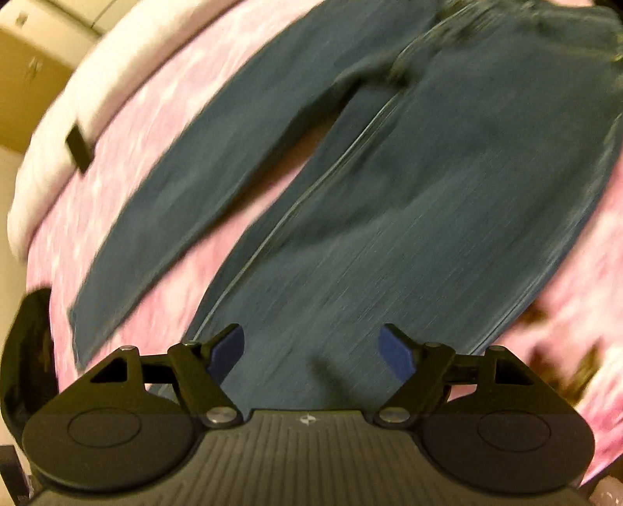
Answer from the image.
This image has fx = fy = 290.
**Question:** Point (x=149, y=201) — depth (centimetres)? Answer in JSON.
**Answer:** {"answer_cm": 34.6}

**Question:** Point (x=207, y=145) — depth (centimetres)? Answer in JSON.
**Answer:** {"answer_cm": 31.3}

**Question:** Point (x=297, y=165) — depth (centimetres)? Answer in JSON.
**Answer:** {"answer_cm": 25.5}

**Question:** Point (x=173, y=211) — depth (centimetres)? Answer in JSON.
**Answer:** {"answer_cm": 31.5}

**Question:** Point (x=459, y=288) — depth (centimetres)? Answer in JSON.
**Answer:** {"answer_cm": 16.4}

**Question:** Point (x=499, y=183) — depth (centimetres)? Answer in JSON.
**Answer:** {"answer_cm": 16.3}

